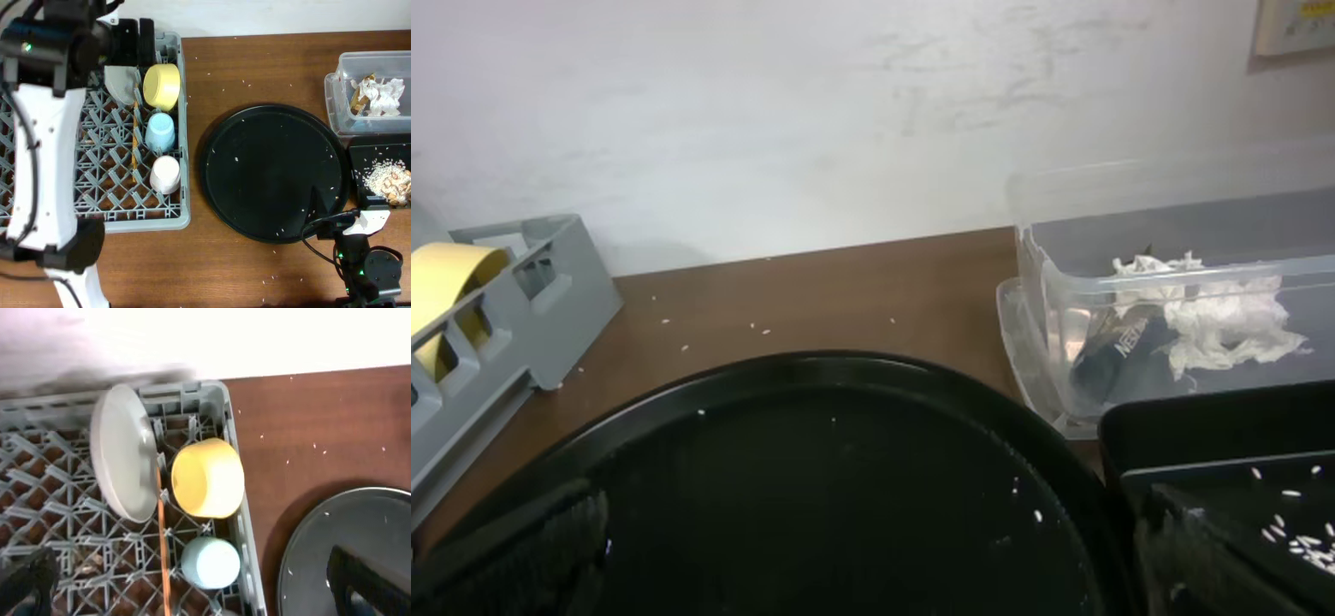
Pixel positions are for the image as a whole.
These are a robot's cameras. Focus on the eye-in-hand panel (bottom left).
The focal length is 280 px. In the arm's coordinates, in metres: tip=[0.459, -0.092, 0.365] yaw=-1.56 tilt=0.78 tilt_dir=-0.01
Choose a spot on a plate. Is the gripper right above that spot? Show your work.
Plate: pixel (124, 454)
Going straight down, the gripper lands at: (188, 556)
Error right in the image ≈ -0.095 m
Error up in the image ≈ 0.138 m
Image right, in the arm's axes = (cos(yaw), sin(yaw)) = (cos(-1.56), sin(-1.56)) = (0.011, -1.000)
Image up, in the arm's axes = (-sin(yaw), cos(yaw)) = (1.000, 0.011)
Move = error right × image right + error up × image up = -0.095 × (0.011, -1.000) + 0.138 × (1.000, 0.011) = (0.137, 0.097) m
Goal = tip + move = (0.459, -0.092) + (0.137, 0.097) = (0.596, 0.005) m
Length of the move = √(0.137² + 0.097²) = 0.168 m
Lined up (within 0.02 m)? 0.168 ≥ 0.02, so no
